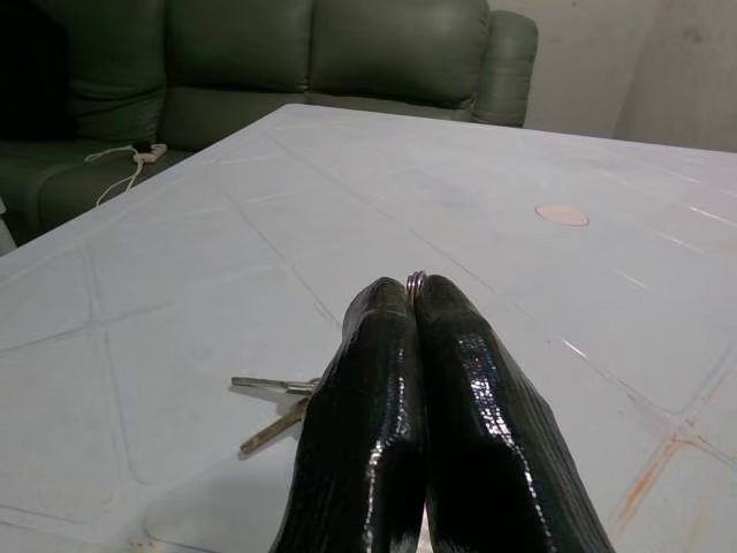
(1) Camera distance of pixel (x=630, y=277)? A rough figure will do. Write numbers in words.
Solution: three hundred thirty-four millimetres
(2) Which of the two, pixel (x=466, y=184) or pixel (x=90, y=227), is further from the camera?
Solution: pixel (x=466, y=184)
(3) Is pixel (x=8, y=406) or is pixel (x=324, y=183) the farther one from the camera?
Solution: pixel (x=324, y=183)
(4) Pixel (x=348, y=169) is how far from the camera? A rough figure will do. Write numbers in words.
Solution: four hundred ninety-seven millimetres
